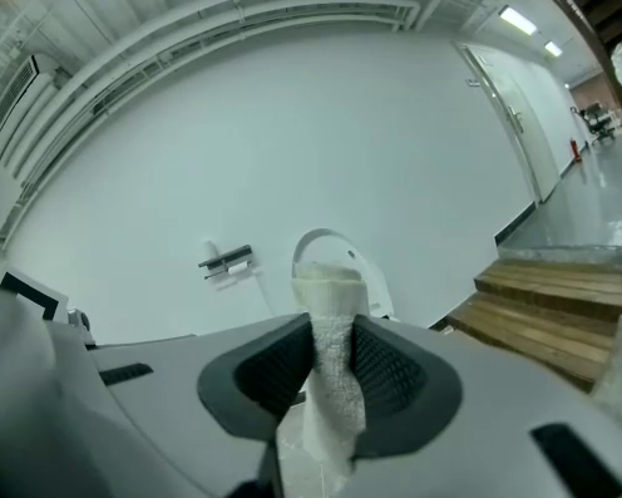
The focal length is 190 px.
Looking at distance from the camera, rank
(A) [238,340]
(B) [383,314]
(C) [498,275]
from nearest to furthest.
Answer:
(A) [238,340], (B) [383,314], (C) [498,275]

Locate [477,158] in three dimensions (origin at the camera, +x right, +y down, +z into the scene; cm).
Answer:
(134.5, -70.7, 109.6)

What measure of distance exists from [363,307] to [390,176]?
1189mm

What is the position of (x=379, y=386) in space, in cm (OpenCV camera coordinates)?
(3.0, 6.5, 7.6)

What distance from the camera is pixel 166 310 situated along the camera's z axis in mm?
1077

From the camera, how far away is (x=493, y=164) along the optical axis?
3.618ft

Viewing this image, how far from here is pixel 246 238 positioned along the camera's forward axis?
107.2cm

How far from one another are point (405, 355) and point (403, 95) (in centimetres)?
168.2

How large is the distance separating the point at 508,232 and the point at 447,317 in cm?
94.7

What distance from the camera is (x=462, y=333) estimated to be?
0.989m

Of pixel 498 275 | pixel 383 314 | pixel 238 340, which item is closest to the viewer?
pixel 238 340

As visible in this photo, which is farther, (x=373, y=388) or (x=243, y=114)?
(x=243, y=114)

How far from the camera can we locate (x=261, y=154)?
1.054 m

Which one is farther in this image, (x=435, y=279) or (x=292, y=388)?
(x=435, y=279)

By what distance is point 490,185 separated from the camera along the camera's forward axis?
1.108m

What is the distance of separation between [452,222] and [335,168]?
0.896m

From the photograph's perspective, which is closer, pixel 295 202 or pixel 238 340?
pixel 238 340

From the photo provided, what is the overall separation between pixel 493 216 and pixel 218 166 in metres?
2.056

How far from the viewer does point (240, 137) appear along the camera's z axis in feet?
3.431

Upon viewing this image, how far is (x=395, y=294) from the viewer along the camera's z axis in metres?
1.114

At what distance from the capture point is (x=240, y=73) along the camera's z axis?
1.020 meters

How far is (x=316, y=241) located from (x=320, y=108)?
88.7 centimetres

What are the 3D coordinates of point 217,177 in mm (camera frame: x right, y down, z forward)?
(-574, -418, 1054)
